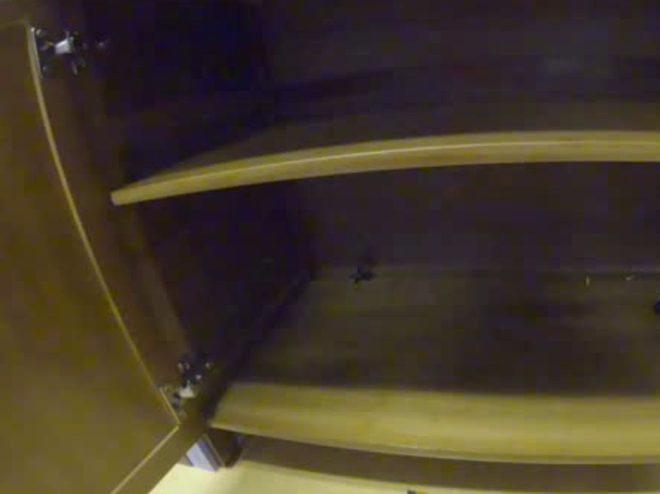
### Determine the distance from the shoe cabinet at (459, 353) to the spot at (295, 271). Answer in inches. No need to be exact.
12 inches

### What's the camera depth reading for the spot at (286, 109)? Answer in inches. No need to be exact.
24 inches

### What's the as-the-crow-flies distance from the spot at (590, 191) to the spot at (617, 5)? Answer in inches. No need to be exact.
11 inches

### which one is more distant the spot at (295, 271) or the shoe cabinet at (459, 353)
the spot at (295, 271)

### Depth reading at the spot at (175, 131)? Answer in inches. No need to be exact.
18 inches

